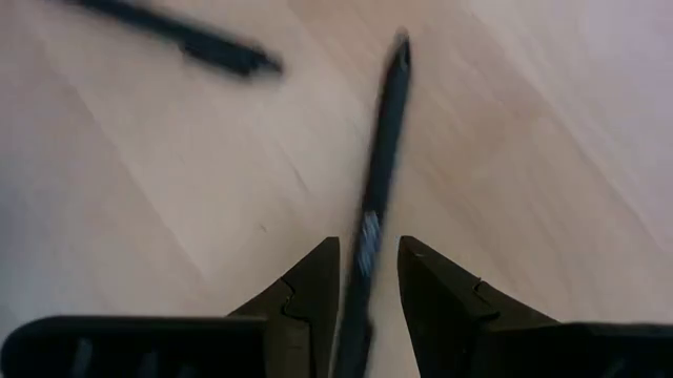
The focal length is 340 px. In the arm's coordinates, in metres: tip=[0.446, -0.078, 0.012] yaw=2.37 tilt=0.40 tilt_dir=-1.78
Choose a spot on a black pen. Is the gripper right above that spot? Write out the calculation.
Black pen: pixel (375, 189)
Going straight down, the gripper lands at: (374, 247)
Gap right in the picture: about 0.000 m
Gap up in the picture: about 0.020 m
Picture right, in the arm's axes = (cos(yaw), sin(yaw)) = (cos(2.37), sin(2.37)) = (-0.717, 0.697)
Picture up, in the arm's axes = (-sin(yaw), cos(yaw)) = (-0.697, -0.717)
Move = gap right * picture right + gap up * picture up = 0.000 * (-0.717, 0.697) + 0.020 * (-0.697, -0.717) = (-0.014, -0.014) m
Goal = tip + move = (0.446, -0.078) + (-0.014, -0.014) = (0.432, -0.092) m
Length of the move = sqrt((-0.014)^2 + (-0.014)^2) = 0.01980 m
Lined up (within 0.02 m)? 0.01980 < 0.02, so yes
